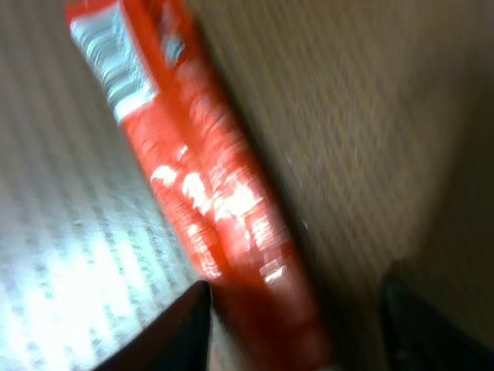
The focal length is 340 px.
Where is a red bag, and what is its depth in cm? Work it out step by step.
Location: (134, 35)
Opposite edges: (160, 206), (253, 157)
Size in the image = sqrt((253 - 160)**2 + (206 - 157)**2) = 105 px
Actual size ~ 2.9 cm
Depth = focal length * actual size / size in the image = 340 * 2.9 / 105 = 9.4 cm
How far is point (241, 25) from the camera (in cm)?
10.3
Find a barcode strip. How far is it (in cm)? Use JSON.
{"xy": [100, 30], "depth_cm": 9.5}
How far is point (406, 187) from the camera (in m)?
0.10
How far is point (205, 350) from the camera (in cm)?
8.5
